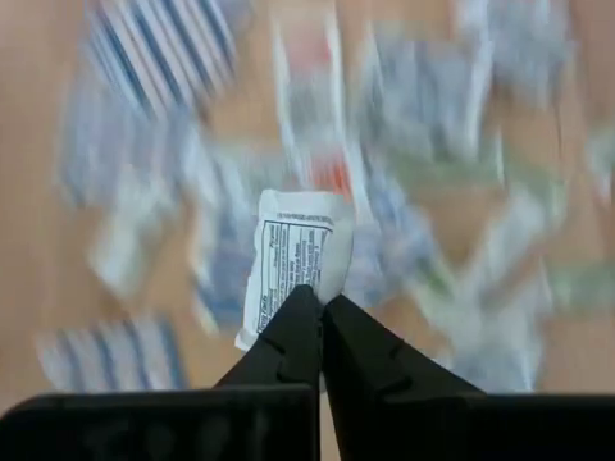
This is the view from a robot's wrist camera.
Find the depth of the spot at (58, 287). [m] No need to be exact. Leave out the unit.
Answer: 0.20
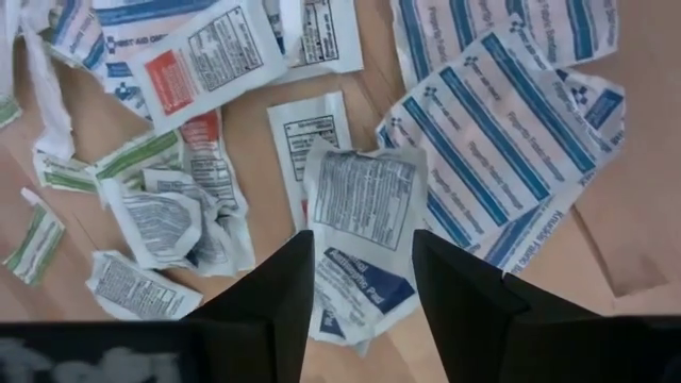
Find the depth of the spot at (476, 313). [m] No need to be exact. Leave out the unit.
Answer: 0.07
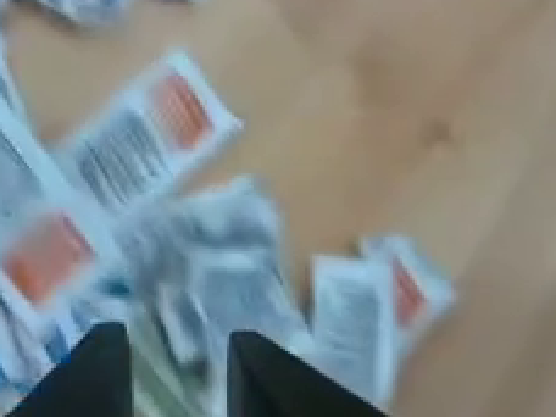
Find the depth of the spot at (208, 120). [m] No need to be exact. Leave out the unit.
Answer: 0.26
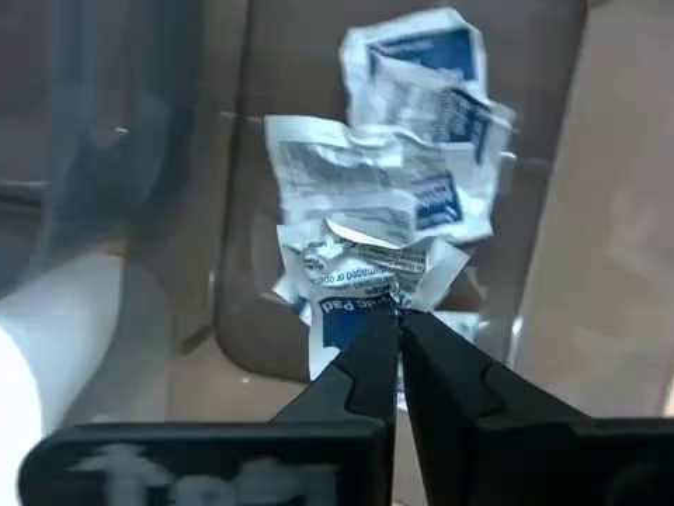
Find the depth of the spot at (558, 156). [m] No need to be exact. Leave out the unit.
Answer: 0.17
